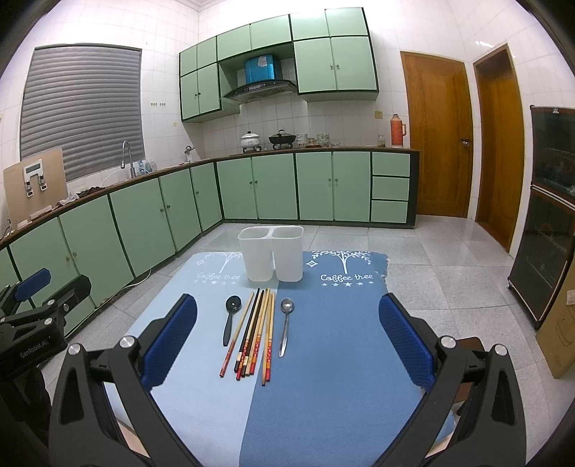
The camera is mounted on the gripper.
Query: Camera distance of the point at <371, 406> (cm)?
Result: about 22 cm
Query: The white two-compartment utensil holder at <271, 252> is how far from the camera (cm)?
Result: about 52 cm
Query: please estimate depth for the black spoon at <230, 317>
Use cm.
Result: about 42 cm
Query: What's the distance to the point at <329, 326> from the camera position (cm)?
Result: about 39 cm
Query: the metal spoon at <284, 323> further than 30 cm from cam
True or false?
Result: true
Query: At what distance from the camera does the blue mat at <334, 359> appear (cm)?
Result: about 32 cm
